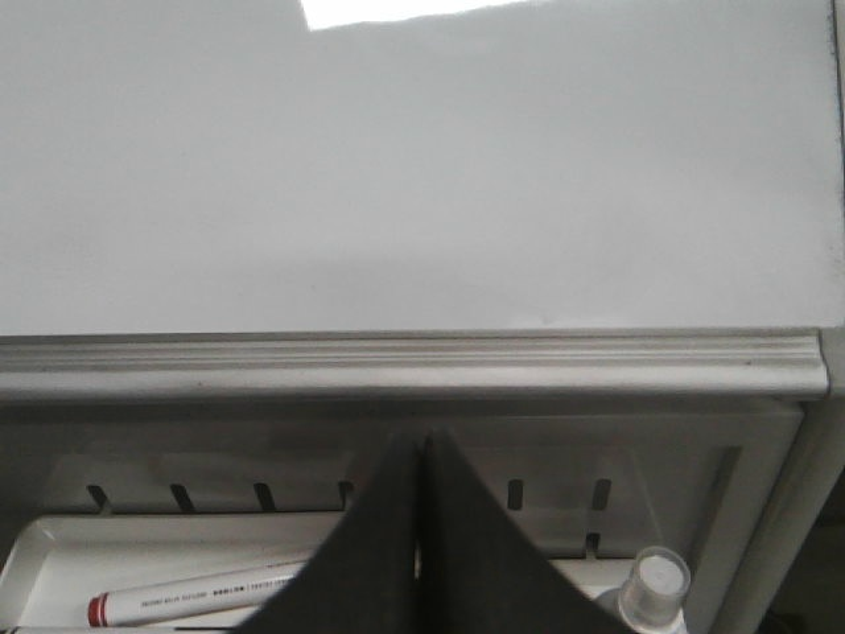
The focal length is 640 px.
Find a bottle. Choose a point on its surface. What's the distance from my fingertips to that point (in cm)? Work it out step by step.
Where the fingertips would meet: pixel (431, 478), depth ≈ 11.7 cm
Bottle: pixel (654, 587), depth ≈ 23.2 cm
Forward = object depth − fingertip depth = 23.2 − 11.7 = 11.5 cm
Right of the fingertips ≈ 8.0 cm
Down from the fingertips ≈ 6.9 cm
Straight-line distance = √(forward² + right² + down²) = √(11.5² + 8.0² + 6.9²) = 15.6 cm
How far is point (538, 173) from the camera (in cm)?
20.4
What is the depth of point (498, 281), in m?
0.20
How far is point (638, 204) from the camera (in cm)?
20.2
